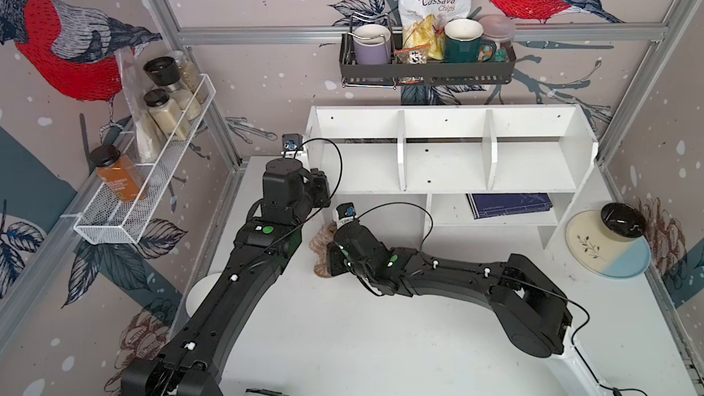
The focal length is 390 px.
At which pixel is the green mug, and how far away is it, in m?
(464, 41), 0.809 m
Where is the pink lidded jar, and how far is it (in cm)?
(499, 30), 85.7 cm
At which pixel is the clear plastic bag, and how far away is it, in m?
(146, 148), 0.714 m
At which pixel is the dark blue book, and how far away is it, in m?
(482, 203), 0.925 m
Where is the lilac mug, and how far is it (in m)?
(372, 41), 0.816 m
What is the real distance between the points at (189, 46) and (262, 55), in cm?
17.0
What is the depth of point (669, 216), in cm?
98.0
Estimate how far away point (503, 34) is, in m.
0.848
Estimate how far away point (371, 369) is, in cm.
83.0
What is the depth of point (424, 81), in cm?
89.1
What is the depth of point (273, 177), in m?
0.582
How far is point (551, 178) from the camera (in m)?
0.845
